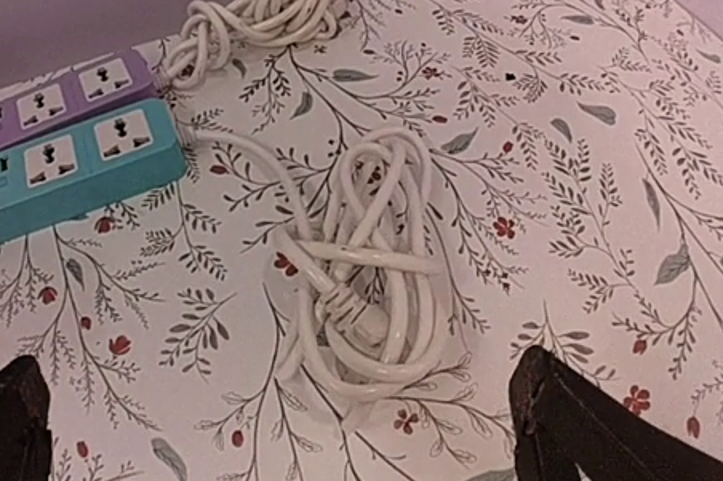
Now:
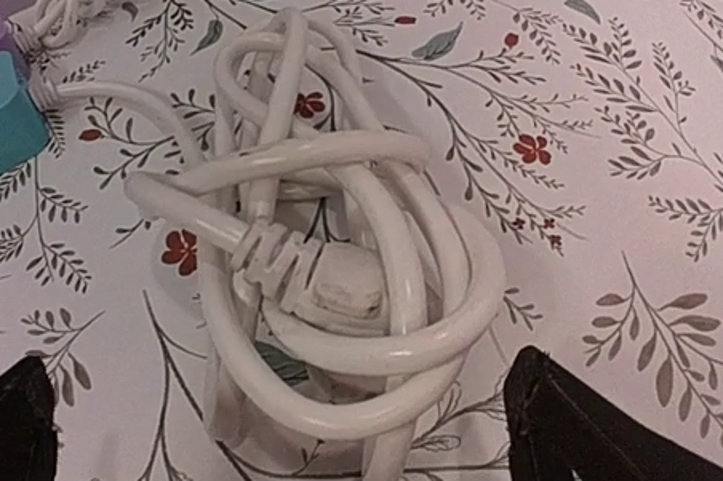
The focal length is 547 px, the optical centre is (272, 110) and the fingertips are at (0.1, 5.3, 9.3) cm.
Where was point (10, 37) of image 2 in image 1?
[151, 79]
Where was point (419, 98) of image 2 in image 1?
[441, 181]
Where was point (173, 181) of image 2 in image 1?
[296, 238]
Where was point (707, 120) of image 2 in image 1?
[623, 225]
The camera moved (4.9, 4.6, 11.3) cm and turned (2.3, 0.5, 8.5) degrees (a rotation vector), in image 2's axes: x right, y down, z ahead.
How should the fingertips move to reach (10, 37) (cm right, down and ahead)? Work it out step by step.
Match in image 1: (151, 79)
Lens distortion: too large to triangulate
Estimated depth ≈ 26.0 cm
Right of the camera ≈ -13.6 cm
Down from the camera ≈ -3.8 cm
Offset = (right, down, depth) - fingertips = (-13.6, -3.8, 26.0) - (0.1, 5.3, 9.3) = (-13.7, -9.1, 16.7) cm
Is that point where the fingertips would close? no
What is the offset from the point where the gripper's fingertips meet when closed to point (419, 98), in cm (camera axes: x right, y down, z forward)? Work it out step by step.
Match in image 1: (441, 181)
Lens distortion: small
Without the rotation = (441, 181) rotated by (-2.3, -0.5, -8.5) degrees = (447, 178)
Parallax in y = 178 - 98 = 80 px
Pixels from centre = 178 - 110 = 68 px
Depth = (focal length × move down - pixels from centre × move ahead) / parallax = (547 × 4.6 - 68 × 11.3) / 80 = (2516.2 - 768.4) / 80 = 1747.8 / 80 = 21.8 cm
Right of the camera = (x - centre x) × depth / focal length = (419 - 272) × 21.8 / 547 = 5.9 cm
Down from the camera = (y - centre y) × depth / focal length = (98 - 110) × 21.8 / 547 = -0.5 cm
Offset = (right, down, depth) - fingertips = (5.9, -0.5, 21.8) - (0.1, 5.3, 9.3) = (5.8, -5.8, 12.5) cm
Is that point where the fingertips would close? no
